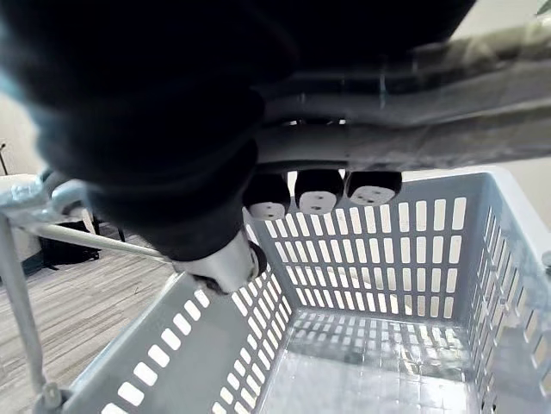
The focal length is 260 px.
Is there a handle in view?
Yep.
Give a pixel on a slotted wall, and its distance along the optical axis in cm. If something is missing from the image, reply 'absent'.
(387, 250), 28cm
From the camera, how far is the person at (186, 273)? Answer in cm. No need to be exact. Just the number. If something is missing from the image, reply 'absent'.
absent
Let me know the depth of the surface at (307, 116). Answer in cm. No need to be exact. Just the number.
7
